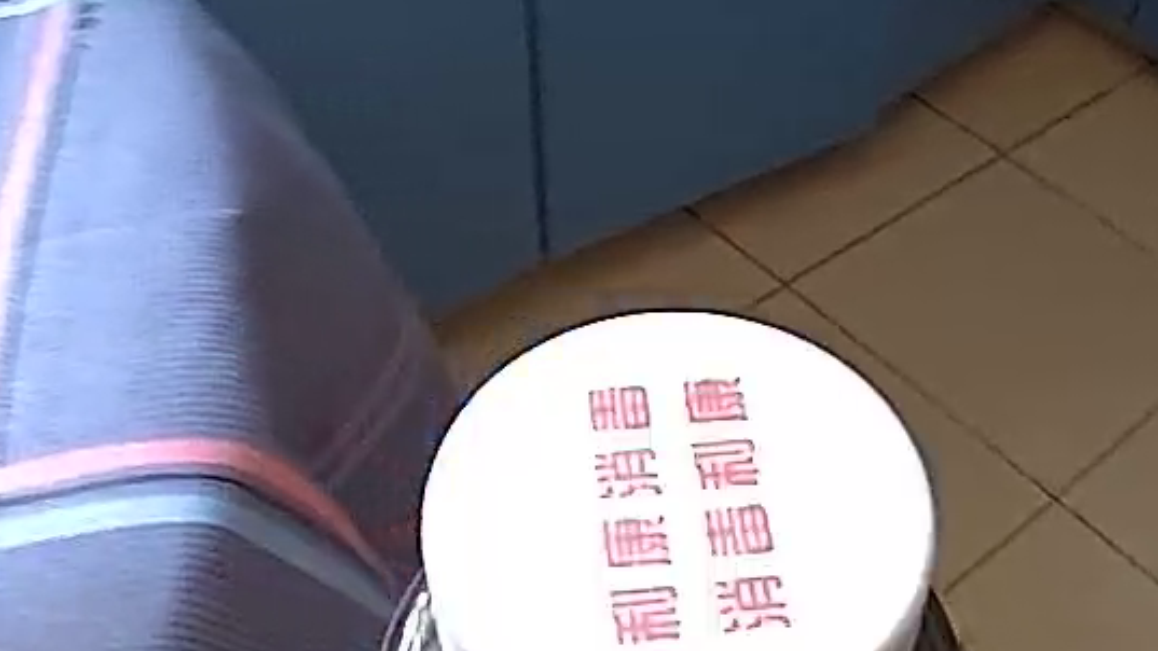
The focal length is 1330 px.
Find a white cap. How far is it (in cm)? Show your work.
Location: (671, 516)
Opposite edges: (428, 594), (924, 594)
Span in the image = 924 - 428 = 496 px
True span ~ 2.7 cm
Distance from the camera = focal length * true span / span in the image = 1330 * 2.7 / 496 = 7.2 cm
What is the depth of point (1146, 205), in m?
1.214
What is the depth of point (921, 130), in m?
1.277
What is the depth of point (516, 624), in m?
0.070
